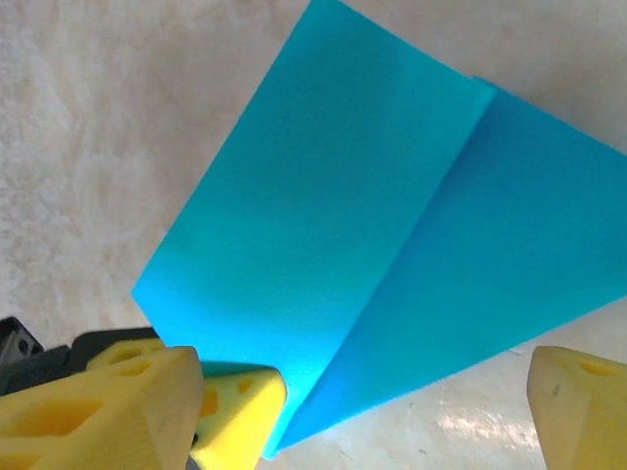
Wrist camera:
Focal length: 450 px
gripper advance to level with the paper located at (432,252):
4.6 cm
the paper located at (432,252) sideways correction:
right: 2.0 cm
